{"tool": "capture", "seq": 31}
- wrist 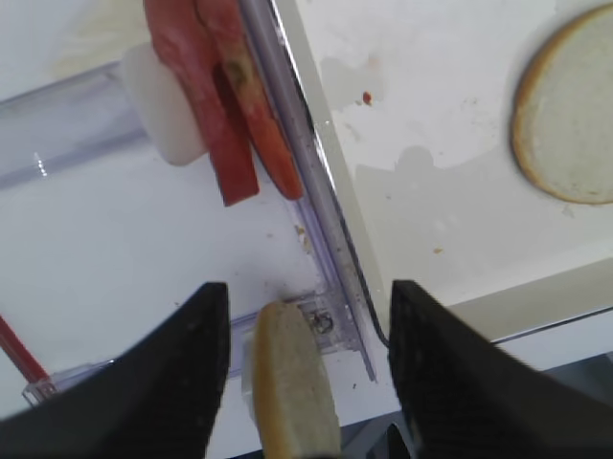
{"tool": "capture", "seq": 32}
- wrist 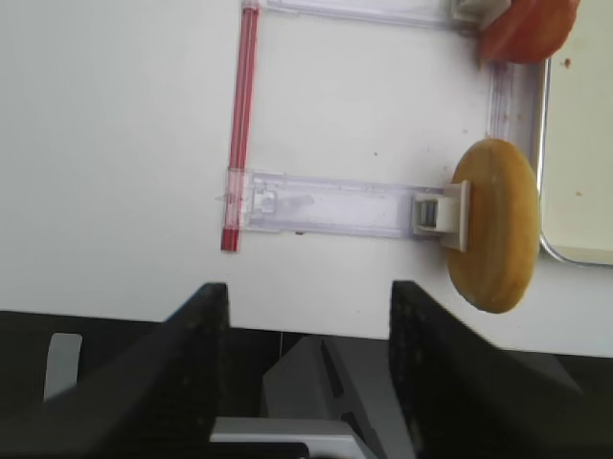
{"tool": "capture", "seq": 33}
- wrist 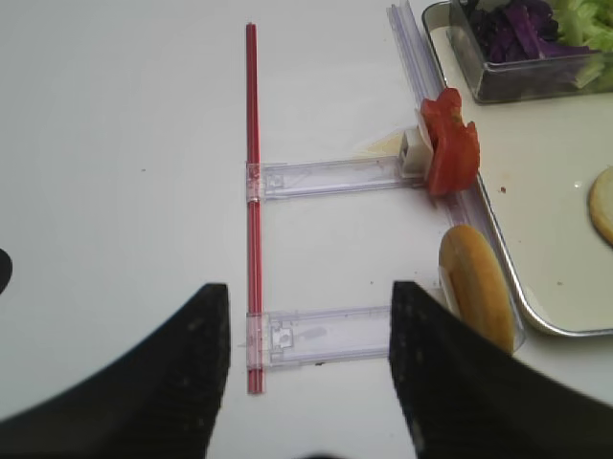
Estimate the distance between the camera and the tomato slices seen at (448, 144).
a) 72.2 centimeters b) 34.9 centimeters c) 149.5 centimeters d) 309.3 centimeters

b)

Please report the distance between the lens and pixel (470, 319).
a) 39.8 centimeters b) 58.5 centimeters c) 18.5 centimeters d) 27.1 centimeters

d)

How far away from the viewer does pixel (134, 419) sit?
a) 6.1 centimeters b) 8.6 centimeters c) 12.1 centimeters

a)

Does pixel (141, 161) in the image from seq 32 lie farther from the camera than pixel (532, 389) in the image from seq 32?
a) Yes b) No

a)

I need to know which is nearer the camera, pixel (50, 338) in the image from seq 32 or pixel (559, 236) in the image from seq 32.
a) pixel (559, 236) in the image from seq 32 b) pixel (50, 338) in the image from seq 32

a)

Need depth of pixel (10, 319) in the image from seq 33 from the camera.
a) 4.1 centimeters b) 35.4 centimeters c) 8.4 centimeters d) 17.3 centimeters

b)

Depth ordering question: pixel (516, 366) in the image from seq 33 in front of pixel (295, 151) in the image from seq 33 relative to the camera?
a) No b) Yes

b)

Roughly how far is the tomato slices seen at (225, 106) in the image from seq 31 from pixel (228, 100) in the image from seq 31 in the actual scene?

0.2 centimeters

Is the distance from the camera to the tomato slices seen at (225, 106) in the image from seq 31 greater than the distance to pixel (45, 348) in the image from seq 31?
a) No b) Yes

a)

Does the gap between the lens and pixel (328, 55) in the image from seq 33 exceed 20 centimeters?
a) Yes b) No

a)

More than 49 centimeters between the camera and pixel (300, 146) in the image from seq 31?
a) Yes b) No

b)

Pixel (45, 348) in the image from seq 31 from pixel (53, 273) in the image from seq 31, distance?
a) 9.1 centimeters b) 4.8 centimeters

b)

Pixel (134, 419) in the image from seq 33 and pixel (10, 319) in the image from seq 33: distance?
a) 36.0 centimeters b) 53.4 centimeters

a)

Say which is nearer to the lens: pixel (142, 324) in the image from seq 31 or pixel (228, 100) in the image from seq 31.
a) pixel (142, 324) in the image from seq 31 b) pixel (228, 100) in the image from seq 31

b)

